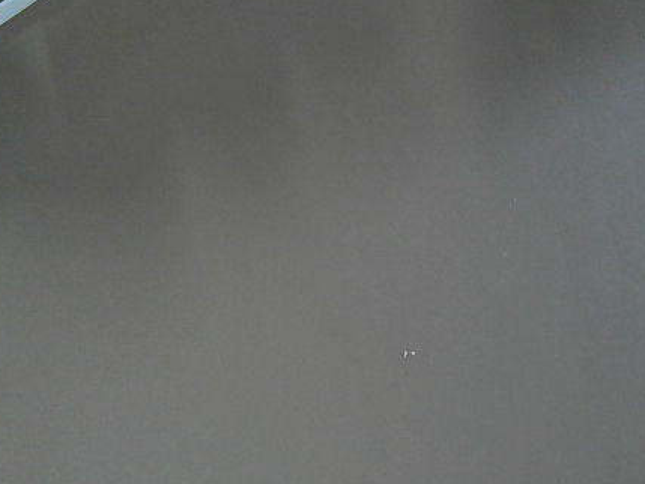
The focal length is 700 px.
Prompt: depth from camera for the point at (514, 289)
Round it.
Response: 0.36 m

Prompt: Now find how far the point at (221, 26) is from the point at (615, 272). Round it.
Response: 0.24 m

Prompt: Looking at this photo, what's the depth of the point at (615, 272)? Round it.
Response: 0.36 m

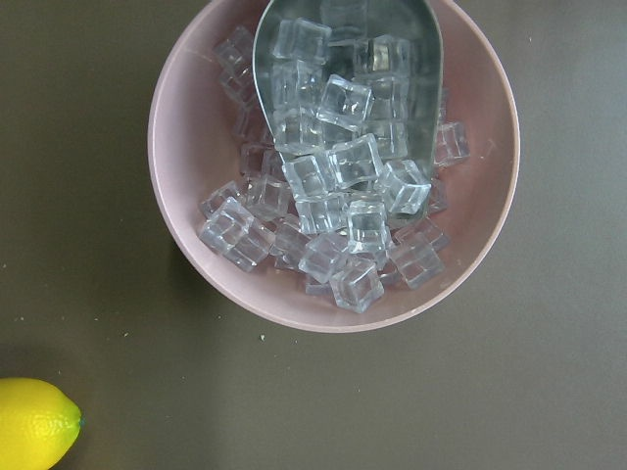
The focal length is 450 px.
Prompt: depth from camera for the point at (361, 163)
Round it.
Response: 0.25 m

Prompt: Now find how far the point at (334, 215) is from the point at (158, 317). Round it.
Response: 0.16 m

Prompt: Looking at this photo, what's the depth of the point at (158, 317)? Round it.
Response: 0.33 m

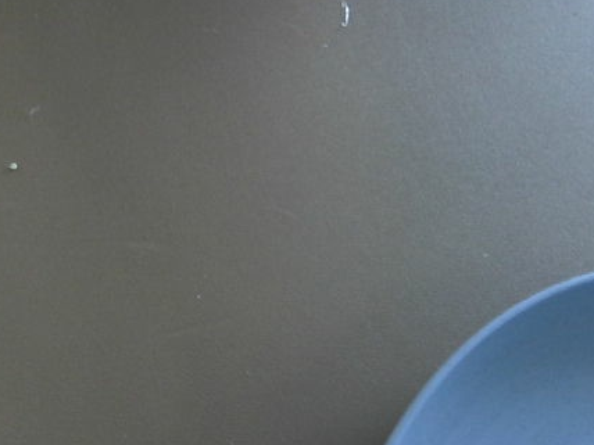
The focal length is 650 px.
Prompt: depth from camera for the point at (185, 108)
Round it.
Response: 0.20 m

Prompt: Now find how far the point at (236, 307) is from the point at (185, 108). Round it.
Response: 0.06 m

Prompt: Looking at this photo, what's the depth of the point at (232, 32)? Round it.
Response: 0.22 m

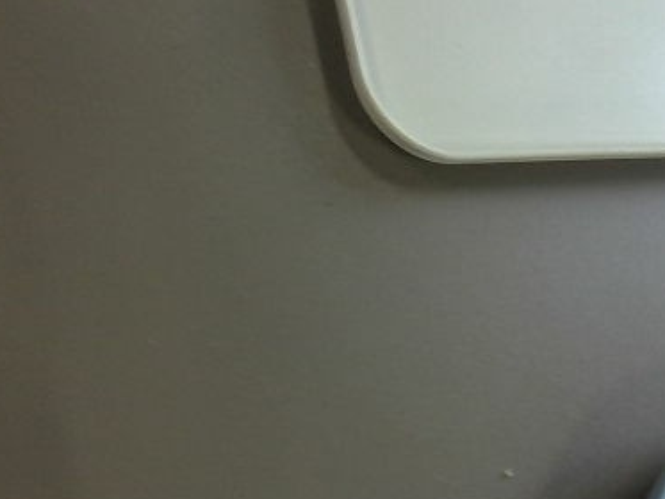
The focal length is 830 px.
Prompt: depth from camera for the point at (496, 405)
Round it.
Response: 0.30 m

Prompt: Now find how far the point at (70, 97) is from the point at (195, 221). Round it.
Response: 0.06 m

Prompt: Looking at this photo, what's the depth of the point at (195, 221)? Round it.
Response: 0.27 m

